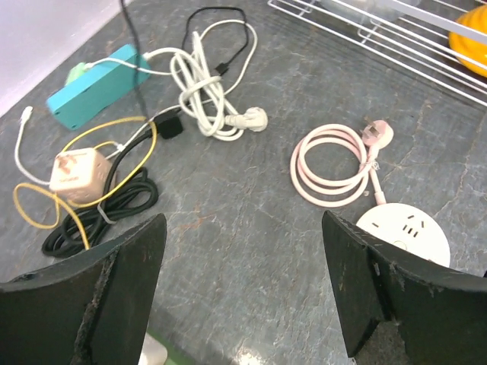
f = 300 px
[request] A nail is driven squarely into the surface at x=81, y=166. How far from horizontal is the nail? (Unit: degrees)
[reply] 84
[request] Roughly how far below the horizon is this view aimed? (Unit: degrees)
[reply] 67
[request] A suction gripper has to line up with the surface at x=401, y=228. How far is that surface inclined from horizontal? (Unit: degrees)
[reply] 1
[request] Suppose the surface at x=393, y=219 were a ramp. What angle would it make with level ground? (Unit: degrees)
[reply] 0
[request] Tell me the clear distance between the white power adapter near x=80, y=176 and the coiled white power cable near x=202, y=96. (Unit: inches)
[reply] 3.9
